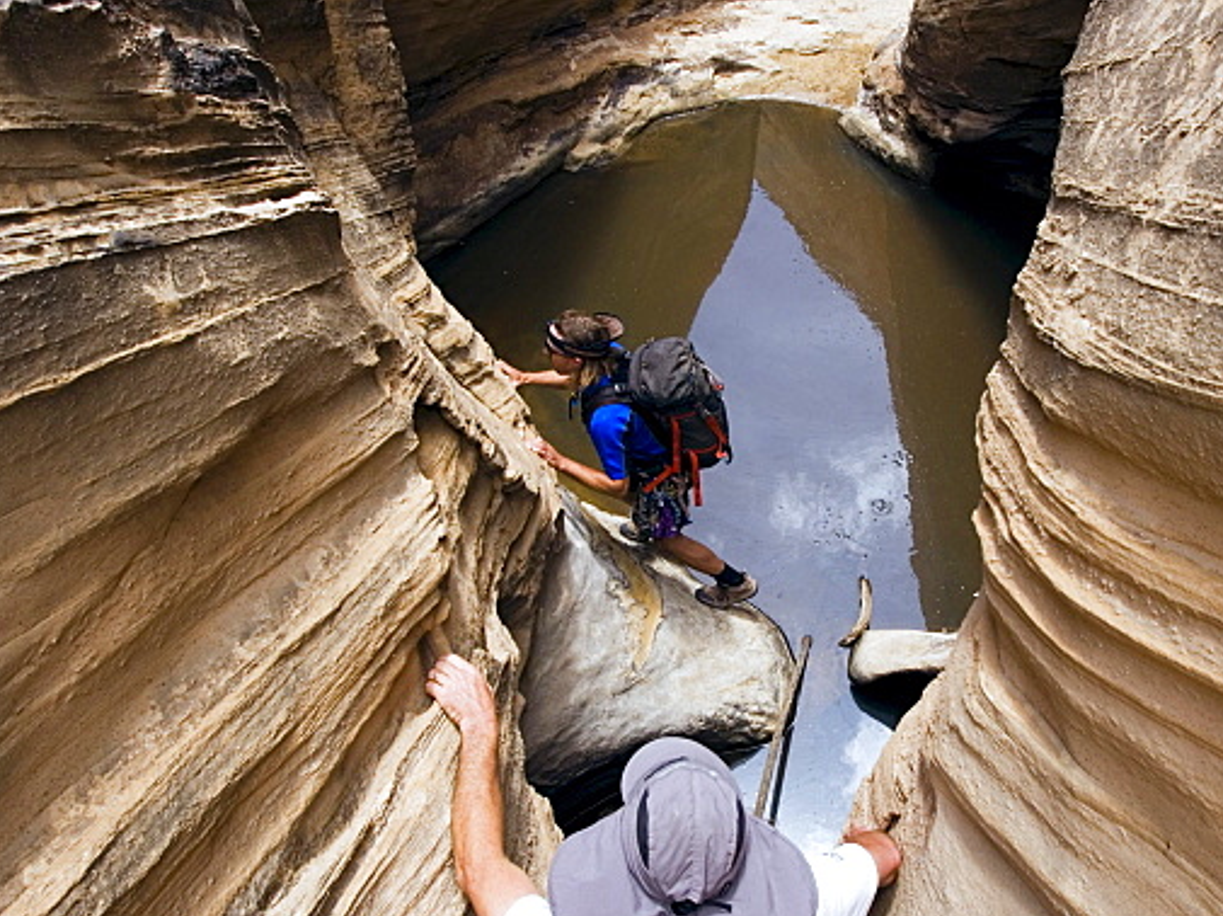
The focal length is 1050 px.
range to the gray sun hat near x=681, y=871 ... 5 ft
